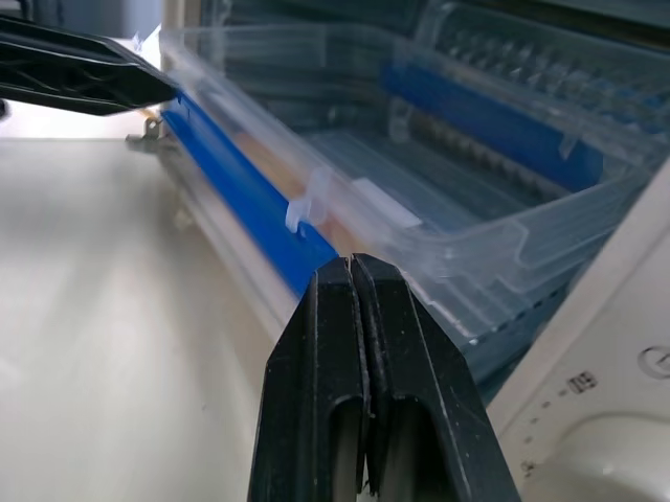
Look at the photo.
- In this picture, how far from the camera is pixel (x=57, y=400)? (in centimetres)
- about 16.7cm
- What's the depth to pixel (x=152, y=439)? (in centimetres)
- about 16.1cm
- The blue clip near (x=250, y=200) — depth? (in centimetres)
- about 15.4cm
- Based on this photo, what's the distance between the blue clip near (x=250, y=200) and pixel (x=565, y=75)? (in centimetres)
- about 20.4cm
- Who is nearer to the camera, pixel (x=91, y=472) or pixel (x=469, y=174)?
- pixel (x=91, y=472)
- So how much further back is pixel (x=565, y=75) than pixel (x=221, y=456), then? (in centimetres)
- about 7.8cm
